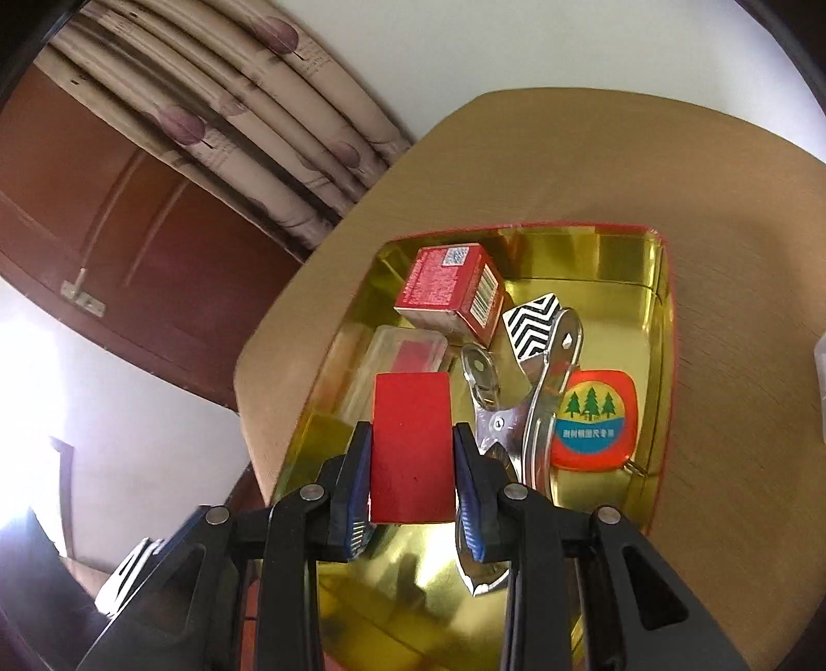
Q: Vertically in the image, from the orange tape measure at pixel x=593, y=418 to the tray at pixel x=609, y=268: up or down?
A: up
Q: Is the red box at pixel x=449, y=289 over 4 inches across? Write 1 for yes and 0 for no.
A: 0
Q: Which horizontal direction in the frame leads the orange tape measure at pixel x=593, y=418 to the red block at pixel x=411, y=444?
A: left
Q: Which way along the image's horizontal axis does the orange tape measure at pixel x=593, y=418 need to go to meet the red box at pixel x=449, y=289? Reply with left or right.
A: left
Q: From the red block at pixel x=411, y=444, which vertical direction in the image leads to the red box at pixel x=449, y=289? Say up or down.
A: up
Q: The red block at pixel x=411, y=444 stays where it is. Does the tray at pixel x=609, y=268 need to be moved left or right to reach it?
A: left
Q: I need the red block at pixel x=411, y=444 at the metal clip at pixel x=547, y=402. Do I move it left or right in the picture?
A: right
